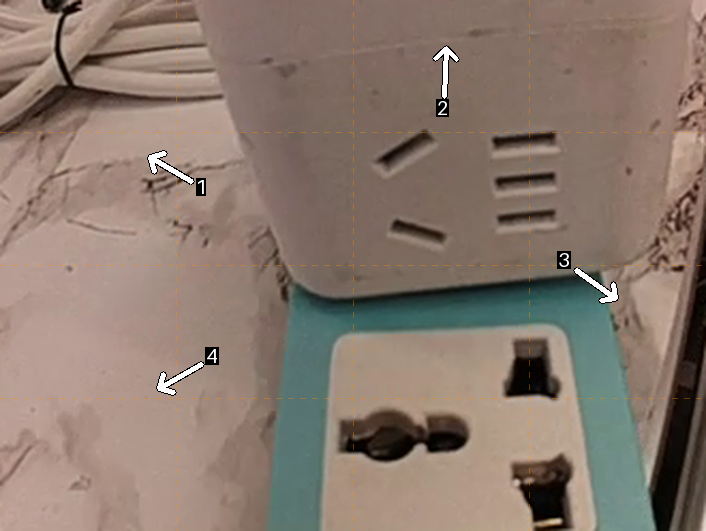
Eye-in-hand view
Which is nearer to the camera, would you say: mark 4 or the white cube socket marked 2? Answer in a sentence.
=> Between mark 4 and the white cube socket marked 2, the lens is nearest to the white cube socket marked 2.
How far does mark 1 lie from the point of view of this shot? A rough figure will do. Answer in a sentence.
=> The distance from the camera to mark 1 comes out to 8 inches.
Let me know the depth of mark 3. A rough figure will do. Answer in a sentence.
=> In this image, the depth of mark 3 is roughly 6 inches.
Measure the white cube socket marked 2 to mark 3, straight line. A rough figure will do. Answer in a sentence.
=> The white cube socket marked 2 and mark 3 are 3 inches apart.
